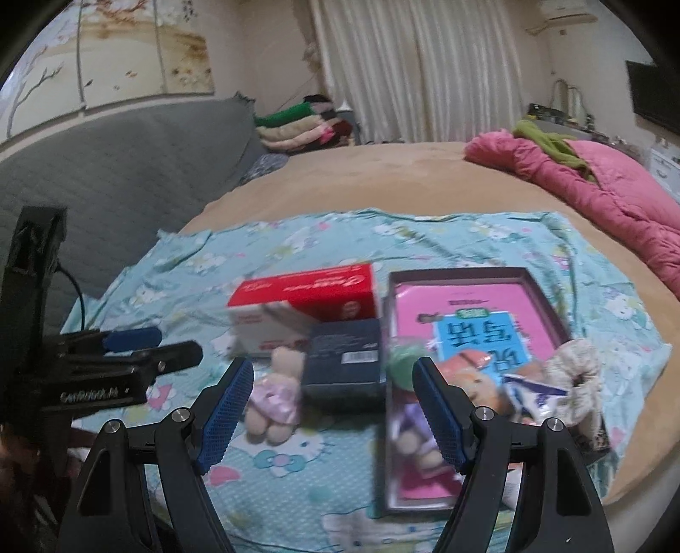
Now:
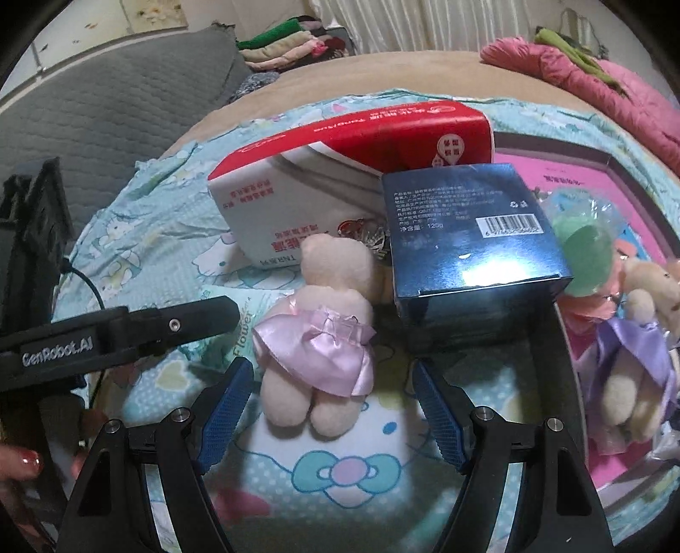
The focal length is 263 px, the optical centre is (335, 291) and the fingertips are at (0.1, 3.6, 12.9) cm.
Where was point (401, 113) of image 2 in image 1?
[331, 283]
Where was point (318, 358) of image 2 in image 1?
[271, 405]
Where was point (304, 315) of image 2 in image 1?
[268, 386]
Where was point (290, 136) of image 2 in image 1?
[272, 288]
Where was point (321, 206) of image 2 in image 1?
[286, 332]
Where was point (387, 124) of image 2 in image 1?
[320, 294]
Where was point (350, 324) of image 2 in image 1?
[288, 392]
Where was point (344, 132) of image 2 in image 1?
[297, 296]
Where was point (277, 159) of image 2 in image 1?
[263, 306]
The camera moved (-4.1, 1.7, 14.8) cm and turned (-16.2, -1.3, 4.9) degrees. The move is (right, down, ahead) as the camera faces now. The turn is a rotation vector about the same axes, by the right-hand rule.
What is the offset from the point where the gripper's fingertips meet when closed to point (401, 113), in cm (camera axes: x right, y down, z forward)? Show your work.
In image 1: (331, 283)
Lens distortion: too large to triangulate
Depth by eye ≈ 12.6 cm
Right of the camera ≈ 3.9 cm
Down from the camera ≈ -10.5 cm
Offset = (right, down, depth) - fingertips = (3.9, -10.5, 12.6) - (0.1, 3.6, 12.9) = (3.8, -14.1, -0.3) cm
Would the fingertips close on that exact spot? no
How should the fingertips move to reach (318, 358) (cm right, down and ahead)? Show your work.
In image 1: (271, 405)
Lens distortion: too large to triangulate
Depth by eye ≈ 10.3 cm
Right of the camera = (x - centre x) × depth / focal length = (318 - 335) × 10.3 / 263 = -0.7 cm
Down from the camera = (y - centre y) × depth / focal length = (358 - 291) × 10.3 / 263 = 2.6 cm
Offset = (right, down, depth) - fingertips = (-0.7, 2.6, 10.3) - (0.1, 3.6, 12.9) = (-0.8, -1.0, -2.6) cm
Would the fingertips close on that exact spot? maybe
